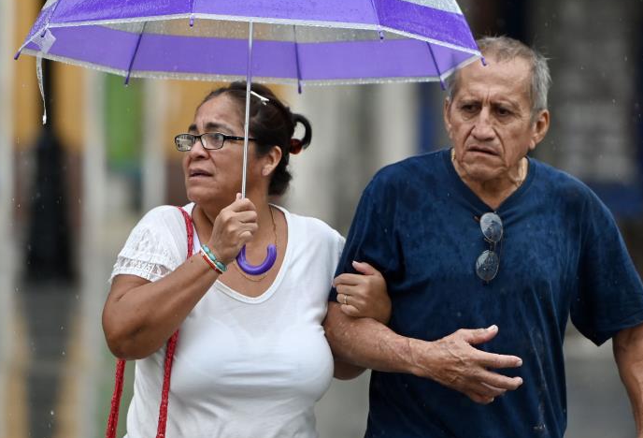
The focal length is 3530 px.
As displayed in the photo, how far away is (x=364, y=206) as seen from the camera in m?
8.73

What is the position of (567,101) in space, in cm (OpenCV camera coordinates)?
(264, -126, 3775)

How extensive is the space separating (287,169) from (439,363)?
0.96 m

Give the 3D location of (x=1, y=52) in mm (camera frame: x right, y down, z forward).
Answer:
(-5244, -2718, 57747)

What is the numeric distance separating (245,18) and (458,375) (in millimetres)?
1015

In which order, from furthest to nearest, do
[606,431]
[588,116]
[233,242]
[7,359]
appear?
[588,116] → [7,359] → [606,431] → [233,242]

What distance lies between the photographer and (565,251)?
8741 millimetres

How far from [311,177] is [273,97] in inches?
1314

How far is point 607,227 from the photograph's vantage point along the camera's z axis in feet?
29.2

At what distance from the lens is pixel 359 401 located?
22.0m

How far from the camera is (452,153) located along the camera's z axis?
8.94m

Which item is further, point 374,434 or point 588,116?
point 588,116

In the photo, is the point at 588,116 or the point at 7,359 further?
the point at 588,116

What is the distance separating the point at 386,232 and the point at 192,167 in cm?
55

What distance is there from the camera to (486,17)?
24.8 meters

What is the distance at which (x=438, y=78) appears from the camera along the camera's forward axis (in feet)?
30.7

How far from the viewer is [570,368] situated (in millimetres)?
24726

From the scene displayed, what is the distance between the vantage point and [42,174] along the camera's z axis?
3498cm

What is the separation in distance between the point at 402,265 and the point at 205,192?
22.1 inches

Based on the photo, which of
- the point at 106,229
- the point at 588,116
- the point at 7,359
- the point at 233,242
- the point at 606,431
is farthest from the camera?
the point at 106,229

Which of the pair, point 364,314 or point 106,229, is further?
point 106,229

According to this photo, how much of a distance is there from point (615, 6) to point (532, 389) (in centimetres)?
2808

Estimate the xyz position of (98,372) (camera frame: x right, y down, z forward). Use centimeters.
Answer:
(-147, 101, 2330)
